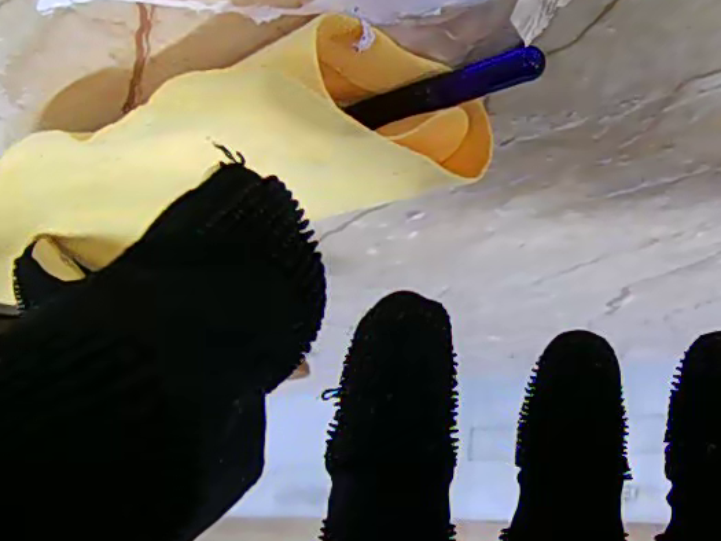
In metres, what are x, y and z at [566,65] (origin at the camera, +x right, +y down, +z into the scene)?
(0.039, -0.039, 0.142)

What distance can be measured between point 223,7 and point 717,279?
0.229 meters

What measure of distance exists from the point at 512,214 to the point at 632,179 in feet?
0.141

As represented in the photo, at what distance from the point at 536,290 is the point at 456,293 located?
0.036 m

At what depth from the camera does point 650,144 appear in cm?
17.1

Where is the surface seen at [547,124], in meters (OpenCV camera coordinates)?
(0.042, -0.033, 0.165)

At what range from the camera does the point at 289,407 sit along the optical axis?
32.59 inches

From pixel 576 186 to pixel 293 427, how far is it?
2.139 ft

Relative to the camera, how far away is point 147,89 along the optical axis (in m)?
0.169

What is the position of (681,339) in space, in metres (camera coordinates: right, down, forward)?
(0.191, 0.041, 0.418)

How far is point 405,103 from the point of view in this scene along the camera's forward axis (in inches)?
6.03

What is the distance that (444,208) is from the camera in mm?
224

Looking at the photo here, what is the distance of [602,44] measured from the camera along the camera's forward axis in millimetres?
133

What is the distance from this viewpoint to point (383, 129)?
155 mm

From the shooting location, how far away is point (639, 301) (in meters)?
0.327

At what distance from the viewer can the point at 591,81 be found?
146mm

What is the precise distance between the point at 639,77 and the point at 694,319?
0.257 meters
